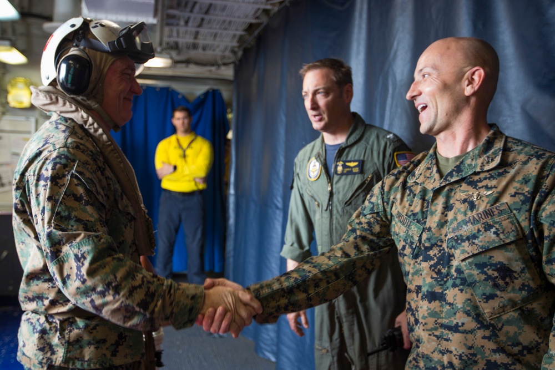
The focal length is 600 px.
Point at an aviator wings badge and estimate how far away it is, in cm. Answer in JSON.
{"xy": [476, 194], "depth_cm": 140.4}
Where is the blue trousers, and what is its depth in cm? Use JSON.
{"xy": [191, 228], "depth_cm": 423.0}
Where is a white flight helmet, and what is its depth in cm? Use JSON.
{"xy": [86, 50], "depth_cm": 160.1}
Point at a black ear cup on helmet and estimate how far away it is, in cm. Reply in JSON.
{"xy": [74, 72], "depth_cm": 153.9}
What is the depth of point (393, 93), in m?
2.12
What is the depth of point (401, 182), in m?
1.61
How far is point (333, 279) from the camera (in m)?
1.67
